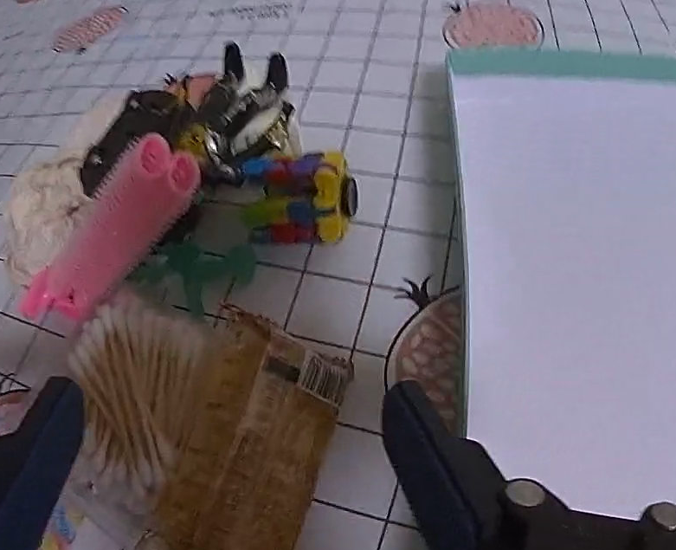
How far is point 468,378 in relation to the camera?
174 millimetres

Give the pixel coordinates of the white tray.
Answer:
(651,291)

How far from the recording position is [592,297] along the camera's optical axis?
0.197 meters

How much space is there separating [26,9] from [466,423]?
56.7cm

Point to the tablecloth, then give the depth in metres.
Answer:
(391, 48), 0.300 metres

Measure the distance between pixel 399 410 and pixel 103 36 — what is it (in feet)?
1.288

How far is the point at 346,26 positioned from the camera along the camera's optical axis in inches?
12.58

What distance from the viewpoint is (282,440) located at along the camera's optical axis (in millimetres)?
165

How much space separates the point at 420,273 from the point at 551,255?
5.7cm

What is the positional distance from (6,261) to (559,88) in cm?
30.6

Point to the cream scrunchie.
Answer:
(45, 204)

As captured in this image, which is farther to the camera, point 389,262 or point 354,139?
point 354,139

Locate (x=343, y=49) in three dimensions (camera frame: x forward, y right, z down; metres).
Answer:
(0.305, 0.007, -0.136)

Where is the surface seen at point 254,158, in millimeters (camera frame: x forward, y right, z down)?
(217, -34, -49)

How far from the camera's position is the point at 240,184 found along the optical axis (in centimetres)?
21.6

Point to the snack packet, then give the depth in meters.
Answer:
(253, 464), 0.155 meters

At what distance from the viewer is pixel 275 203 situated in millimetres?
209

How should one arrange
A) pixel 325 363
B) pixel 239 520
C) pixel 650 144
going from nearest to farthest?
pixel 239 520
pixel 325 363
pixel 650 144

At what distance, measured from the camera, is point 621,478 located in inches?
6.28

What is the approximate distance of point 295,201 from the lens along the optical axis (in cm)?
20.7
